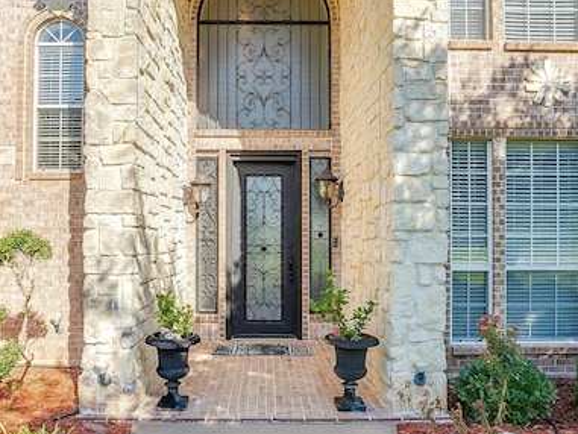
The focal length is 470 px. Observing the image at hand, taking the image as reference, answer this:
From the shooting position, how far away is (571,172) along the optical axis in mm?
5729

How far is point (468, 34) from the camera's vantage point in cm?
571

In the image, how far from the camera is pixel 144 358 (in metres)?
4.40

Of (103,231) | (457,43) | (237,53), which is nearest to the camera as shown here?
(103,231)

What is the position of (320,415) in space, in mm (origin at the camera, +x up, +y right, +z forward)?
(-1720, 271, 4033)

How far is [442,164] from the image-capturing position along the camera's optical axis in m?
4.27

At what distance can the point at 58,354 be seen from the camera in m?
5.85

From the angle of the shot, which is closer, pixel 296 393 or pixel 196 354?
pixel 296 393

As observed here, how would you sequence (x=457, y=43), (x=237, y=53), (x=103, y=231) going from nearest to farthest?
(x=103, y=231) → (x=457, y=43) → (x=237, y=53)

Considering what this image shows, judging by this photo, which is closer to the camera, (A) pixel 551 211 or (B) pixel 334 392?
(B) pixel 334 392

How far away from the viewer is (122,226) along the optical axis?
4.05 meters

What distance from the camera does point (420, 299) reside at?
13.7 ft

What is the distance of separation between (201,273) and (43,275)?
6.89 ft

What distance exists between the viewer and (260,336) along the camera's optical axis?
6.85 metres

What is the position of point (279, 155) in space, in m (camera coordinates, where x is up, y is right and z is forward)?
(0.89, -0.15, 7.02)

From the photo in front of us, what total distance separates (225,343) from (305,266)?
1.59 m

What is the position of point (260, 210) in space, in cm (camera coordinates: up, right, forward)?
(9, -44, 703)

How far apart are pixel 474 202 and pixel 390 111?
192 centimetres

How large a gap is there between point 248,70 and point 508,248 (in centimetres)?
432

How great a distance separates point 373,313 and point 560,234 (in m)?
2.54

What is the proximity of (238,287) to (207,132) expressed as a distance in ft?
7.53

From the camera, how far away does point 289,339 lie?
22.3 feet

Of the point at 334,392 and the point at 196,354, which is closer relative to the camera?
the point at 334,392
